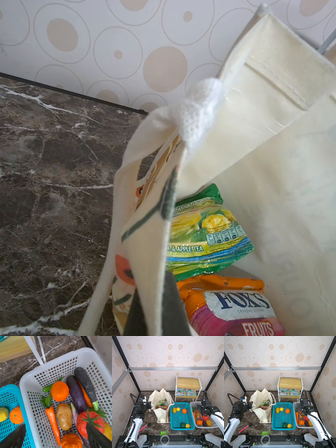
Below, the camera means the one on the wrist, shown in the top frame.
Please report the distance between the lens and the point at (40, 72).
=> Estimated at 44.7 centimeters.
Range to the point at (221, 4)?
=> 41.1 centimeters.
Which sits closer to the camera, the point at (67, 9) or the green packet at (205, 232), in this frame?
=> It's the green packet at (205, 232).
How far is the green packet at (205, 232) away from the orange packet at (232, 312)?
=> 7.3 centimeters
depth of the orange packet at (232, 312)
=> The depth is 21.1 centimeters.
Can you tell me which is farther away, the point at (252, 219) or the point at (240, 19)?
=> The point at (240, 19).
